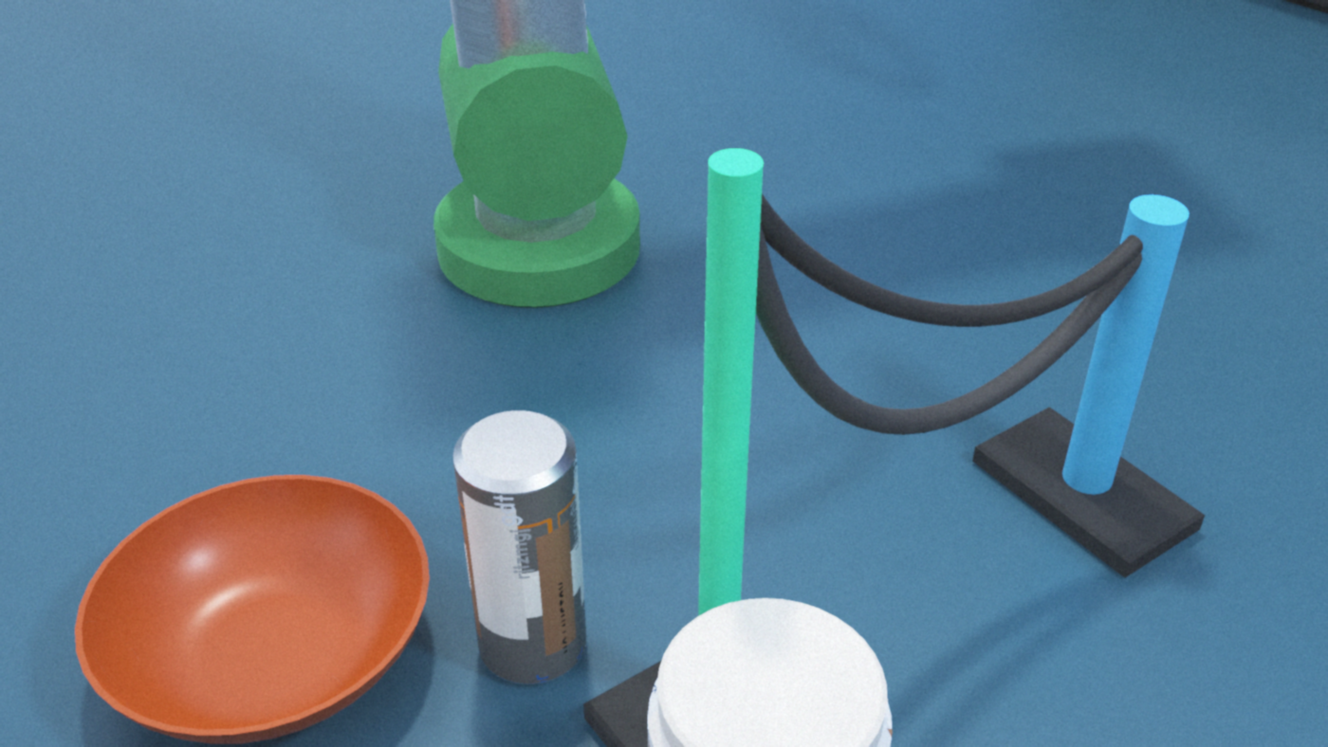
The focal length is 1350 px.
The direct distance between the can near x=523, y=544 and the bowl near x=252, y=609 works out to 18.1 cm.
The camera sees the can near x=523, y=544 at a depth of 58.4 cm.
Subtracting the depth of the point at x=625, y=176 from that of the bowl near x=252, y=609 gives -34.0 cm.
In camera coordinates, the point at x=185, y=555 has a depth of 68.4 cm.
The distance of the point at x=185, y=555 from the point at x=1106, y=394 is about 47.6 cm.
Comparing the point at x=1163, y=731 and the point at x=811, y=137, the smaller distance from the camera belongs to the point at x=1163, y=731.
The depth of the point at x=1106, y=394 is 68.7 cm.
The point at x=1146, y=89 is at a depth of 113.1 cm.
